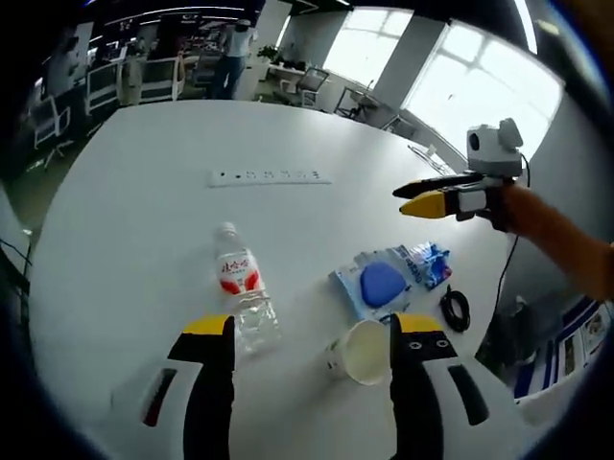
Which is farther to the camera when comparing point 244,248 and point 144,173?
point 144,173

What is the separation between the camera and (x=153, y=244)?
237 mm

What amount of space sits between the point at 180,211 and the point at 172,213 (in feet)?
0.05

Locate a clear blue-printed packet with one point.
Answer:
(389,281)

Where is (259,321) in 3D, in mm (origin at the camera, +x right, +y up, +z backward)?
(-58, -102, -200)

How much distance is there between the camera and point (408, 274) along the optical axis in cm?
37.0

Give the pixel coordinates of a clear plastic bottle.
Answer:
(244,292)

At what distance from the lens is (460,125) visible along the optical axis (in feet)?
5.37

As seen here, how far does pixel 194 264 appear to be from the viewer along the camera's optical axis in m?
0.25

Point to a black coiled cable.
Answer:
[455, 309]

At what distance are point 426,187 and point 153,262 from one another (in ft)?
1.29

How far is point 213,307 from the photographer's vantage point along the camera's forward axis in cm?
22.4

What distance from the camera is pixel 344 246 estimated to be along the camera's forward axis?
0.37 metres

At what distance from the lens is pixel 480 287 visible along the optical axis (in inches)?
18.37

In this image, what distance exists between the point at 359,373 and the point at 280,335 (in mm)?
114

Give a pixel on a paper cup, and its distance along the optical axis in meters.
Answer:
[363,352], 0.176 meters

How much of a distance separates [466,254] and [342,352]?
63.8cm

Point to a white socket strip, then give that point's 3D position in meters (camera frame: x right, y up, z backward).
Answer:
(270, 176), at (-0.094, 0.115, -0.433)

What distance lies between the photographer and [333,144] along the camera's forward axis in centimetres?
68.6

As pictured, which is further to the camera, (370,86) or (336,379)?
(370,86)

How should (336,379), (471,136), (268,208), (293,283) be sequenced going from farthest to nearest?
(268,208) > (293,283) > (336,379) > (471,136)

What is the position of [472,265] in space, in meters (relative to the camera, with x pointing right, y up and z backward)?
(0.548, -0.128, -0.525)
